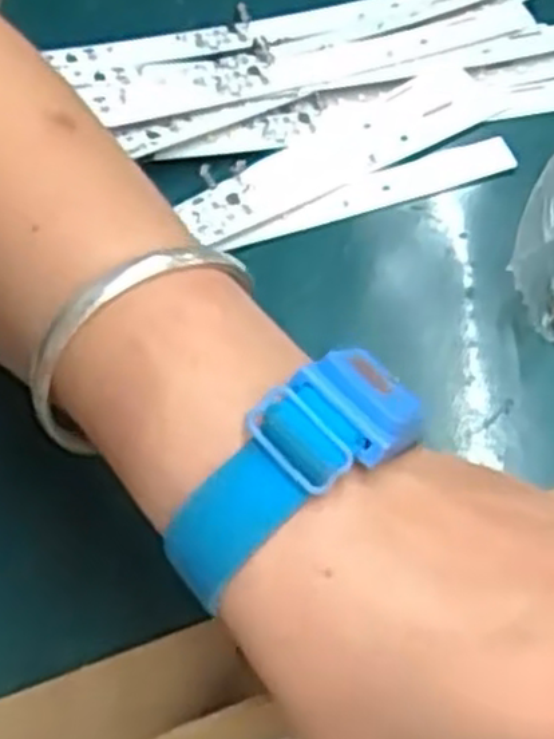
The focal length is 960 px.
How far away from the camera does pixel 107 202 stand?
0.249 m

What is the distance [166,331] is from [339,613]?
7.6cm

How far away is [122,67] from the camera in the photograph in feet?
1.403

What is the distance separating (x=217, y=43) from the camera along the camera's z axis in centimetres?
44.2

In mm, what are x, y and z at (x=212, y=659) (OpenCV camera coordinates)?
(-18, 82, 292)

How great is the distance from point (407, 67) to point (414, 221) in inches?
3.40

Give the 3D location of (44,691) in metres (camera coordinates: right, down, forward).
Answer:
(-0.063, 0.088, 0.289)

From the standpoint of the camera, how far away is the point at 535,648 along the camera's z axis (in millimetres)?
193

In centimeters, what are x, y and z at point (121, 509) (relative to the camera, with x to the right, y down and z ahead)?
(-4.8, 4.3, 31.8)

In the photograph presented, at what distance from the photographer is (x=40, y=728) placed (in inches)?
11.20

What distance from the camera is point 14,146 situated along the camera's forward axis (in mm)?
255

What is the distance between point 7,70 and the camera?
26.9cm

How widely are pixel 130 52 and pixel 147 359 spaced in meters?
0.250

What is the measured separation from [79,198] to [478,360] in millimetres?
167

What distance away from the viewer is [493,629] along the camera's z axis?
195mm

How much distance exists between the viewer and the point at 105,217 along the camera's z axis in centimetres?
24.6

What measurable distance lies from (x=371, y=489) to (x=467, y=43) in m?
0.297

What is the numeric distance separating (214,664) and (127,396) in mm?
103
